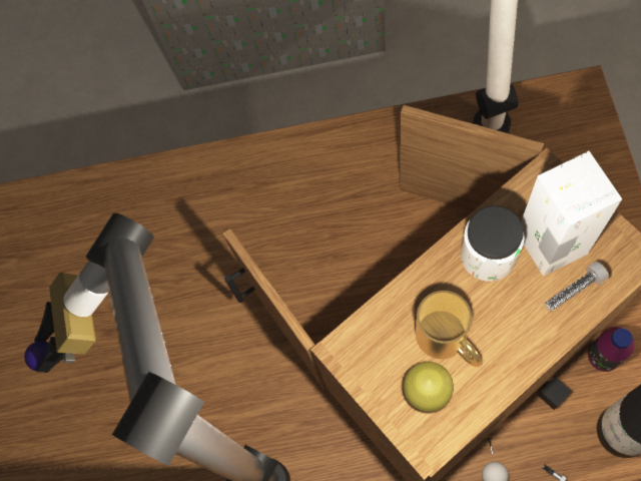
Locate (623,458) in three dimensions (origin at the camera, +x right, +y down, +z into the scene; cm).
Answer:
(49.7, 35.8, 138.4)

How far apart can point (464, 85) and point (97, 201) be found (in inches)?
46.33

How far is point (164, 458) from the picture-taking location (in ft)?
2.375

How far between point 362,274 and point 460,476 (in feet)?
1.279

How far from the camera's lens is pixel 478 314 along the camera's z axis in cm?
118.3

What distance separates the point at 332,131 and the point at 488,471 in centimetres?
69.4

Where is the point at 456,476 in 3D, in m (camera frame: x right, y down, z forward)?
(0.225, 0.391, 1.397)

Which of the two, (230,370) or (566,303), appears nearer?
(566,303)

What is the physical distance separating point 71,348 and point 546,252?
2.086 ft

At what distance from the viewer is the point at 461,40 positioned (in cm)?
243.0

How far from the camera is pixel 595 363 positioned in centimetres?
142.0

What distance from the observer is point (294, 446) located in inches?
56.57

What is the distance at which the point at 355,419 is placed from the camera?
4.626 feet

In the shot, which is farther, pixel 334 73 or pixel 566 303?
pixel 334 73

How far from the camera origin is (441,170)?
1.446 metres

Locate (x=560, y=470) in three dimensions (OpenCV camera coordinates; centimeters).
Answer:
(39.4, 37.8, 138.6)

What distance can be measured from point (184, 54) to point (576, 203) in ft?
4.943

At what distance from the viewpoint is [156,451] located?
71.8 centimetres

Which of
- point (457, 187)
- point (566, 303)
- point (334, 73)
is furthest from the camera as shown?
point (334, 73)

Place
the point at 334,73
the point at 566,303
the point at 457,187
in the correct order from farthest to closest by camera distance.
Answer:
1. the point at 334,73
2. the point at 457,187
3. the point at 566,303

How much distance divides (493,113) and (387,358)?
54.7 centimetres

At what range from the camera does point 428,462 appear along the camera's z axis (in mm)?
1119
